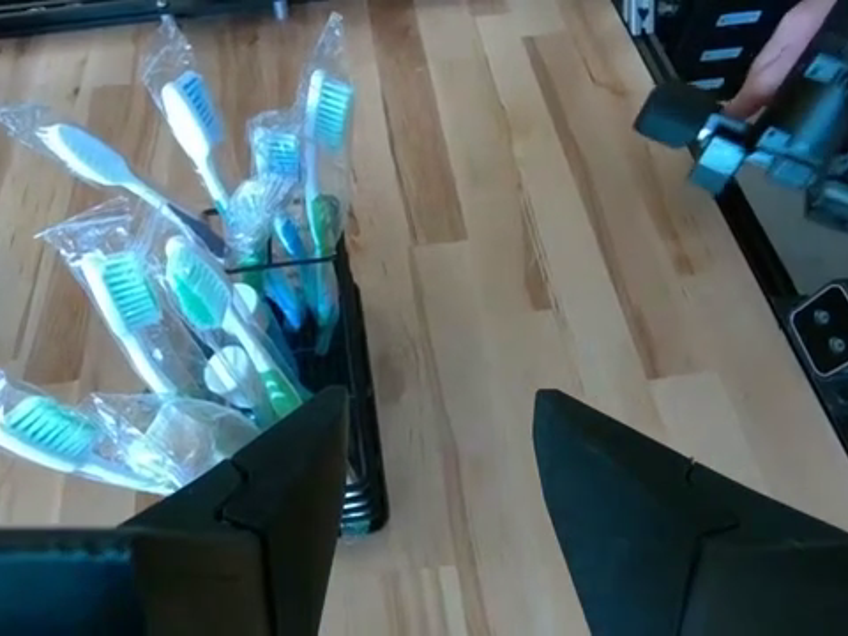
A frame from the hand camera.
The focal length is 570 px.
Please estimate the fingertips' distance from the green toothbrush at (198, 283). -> Around 11 centimeters
